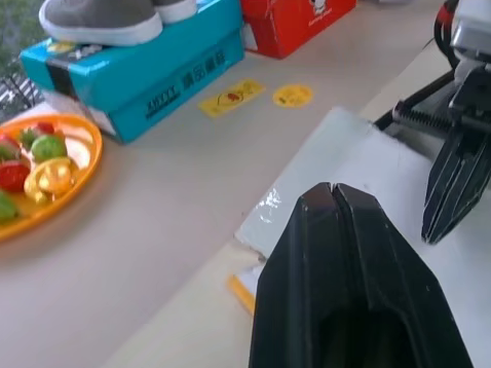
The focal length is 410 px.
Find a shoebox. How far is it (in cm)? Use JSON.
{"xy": [124, 87], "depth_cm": 41.8}
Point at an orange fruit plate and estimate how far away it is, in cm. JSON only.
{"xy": [83, 139], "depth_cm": 43.5}
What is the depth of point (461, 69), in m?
0.244
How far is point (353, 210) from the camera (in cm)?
7.7
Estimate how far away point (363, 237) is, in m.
0.070
